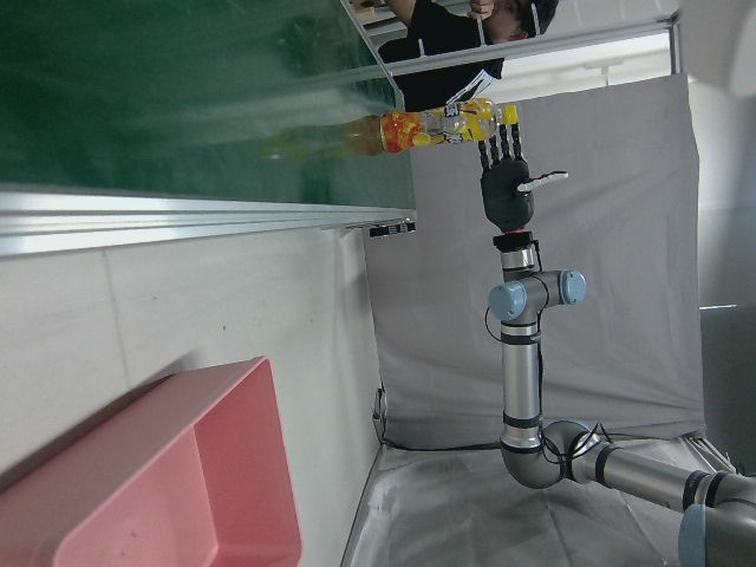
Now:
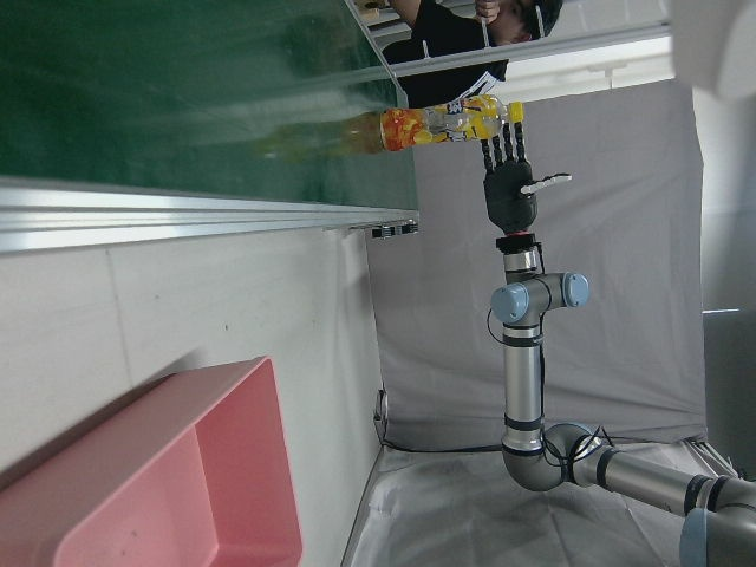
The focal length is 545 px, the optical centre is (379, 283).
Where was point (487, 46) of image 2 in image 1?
[483, 44]
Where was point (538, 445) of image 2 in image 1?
[536, 443]
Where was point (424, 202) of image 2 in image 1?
[422, 201]
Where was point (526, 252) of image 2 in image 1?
[523, 249]
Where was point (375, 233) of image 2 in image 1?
[372, 232]
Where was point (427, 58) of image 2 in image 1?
[422, 57]
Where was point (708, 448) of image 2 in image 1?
[706, 444]
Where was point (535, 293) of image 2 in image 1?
[533, 291]
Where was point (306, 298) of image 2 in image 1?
[304, 297]
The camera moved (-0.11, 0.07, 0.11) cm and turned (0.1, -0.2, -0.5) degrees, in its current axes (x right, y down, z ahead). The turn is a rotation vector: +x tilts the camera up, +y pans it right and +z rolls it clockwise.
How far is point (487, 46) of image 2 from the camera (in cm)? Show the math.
In image 1: (483, 44)
Lens distortion: small
With the camera's turn undone = (483, 44) rotated by (-0.1, 0.2, 0.5) degrees = (487, 46)
Disparity in x = 487 - 487 = 0 px, too small to triangulate
Depth by eye ≈ 153.3 cm
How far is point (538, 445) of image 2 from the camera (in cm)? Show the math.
In image 1: (536, 443)
Lens distortion: small
With the camera's turn undone = (536, 443) rotated by (-0.1, 0.2, 0.5) degrees = (537, 446)
Disparity in x = 537 - 538 = -1 px, too small to triangulate
Depth by eye ≈ 115.8 cm
